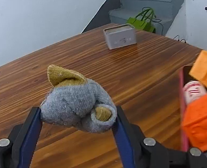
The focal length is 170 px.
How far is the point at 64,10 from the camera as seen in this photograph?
1.754 meters

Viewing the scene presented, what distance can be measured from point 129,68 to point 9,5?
66.78 inches

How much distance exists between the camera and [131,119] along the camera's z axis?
0.308 m

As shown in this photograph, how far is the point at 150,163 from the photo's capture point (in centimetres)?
6.8

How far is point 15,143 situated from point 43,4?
1.906 metres

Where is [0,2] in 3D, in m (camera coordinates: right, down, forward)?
(-1.107, -0.889, 1.395)

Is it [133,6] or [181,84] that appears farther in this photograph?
[133,6]

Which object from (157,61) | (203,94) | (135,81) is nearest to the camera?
(203,94)

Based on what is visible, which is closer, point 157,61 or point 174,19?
point 157,61

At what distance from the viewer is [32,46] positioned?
5.862 feet

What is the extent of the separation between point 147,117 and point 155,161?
244 millimetres

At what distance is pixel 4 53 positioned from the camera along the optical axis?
167.2cm

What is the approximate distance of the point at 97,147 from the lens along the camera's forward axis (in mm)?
269

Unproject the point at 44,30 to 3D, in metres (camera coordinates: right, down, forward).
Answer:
(-0.677, -0.630, 1.768)

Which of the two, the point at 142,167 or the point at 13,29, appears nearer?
the point at 142,167

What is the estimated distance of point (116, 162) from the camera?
237 mm

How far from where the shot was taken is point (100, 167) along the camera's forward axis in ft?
0.772

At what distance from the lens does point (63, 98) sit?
0.323 ft

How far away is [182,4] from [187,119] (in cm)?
149.8

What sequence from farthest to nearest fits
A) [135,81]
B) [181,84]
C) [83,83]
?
[135,81], [181,84], [83,83]

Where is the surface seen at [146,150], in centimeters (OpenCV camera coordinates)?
(2.3, 3.4, 7.7)

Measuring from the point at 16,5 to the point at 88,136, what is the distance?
1.793 meters

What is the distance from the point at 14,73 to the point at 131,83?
47.3 centimetres
